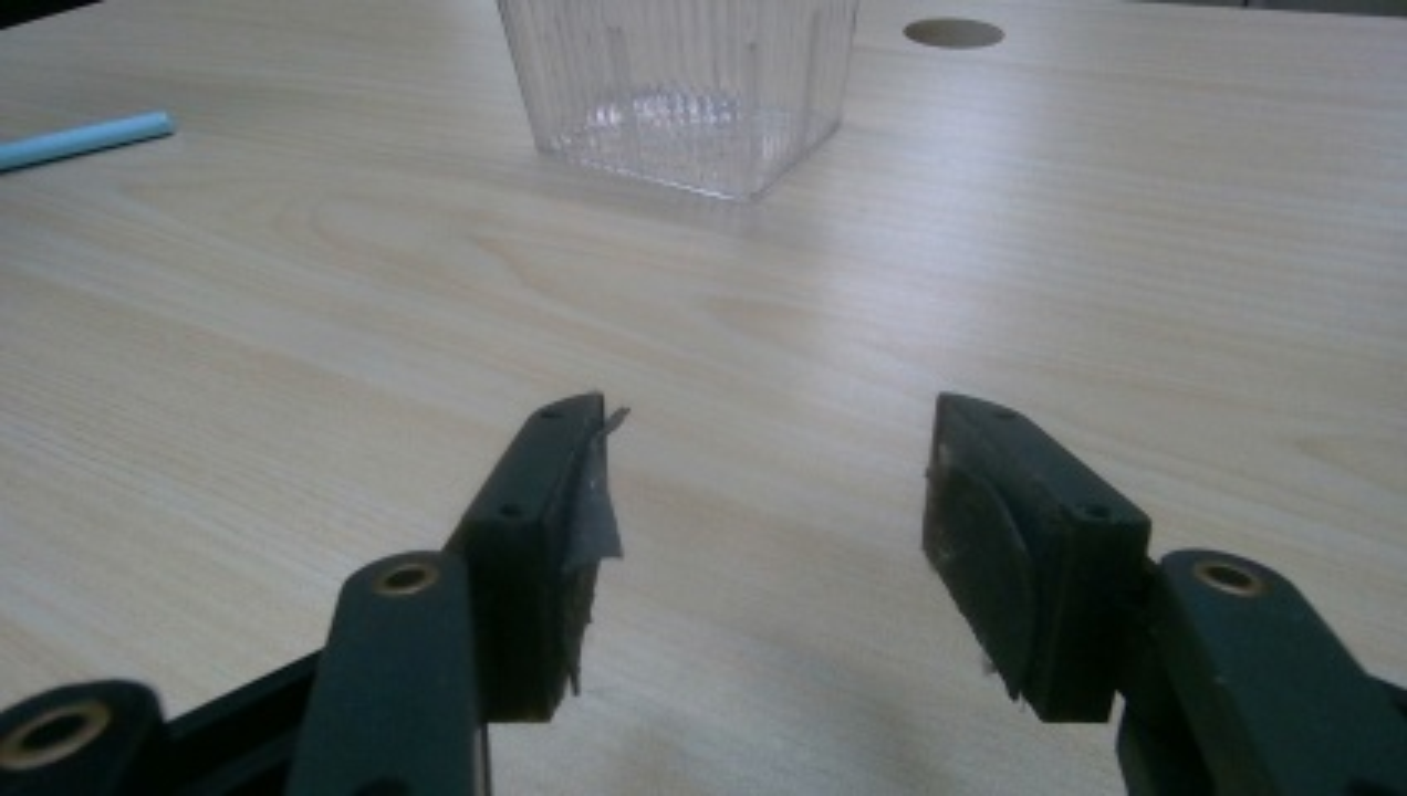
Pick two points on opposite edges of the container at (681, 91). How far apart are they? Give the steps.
Physical size ≈ 11.7 cm
Edge pixels: (525, 99), (841, 99)
Size in pixels = 841 - 525 = 316 px
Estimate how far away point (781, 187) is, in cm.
25.6
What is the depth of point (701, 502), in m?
0.157
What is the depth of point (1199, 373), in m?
0.178
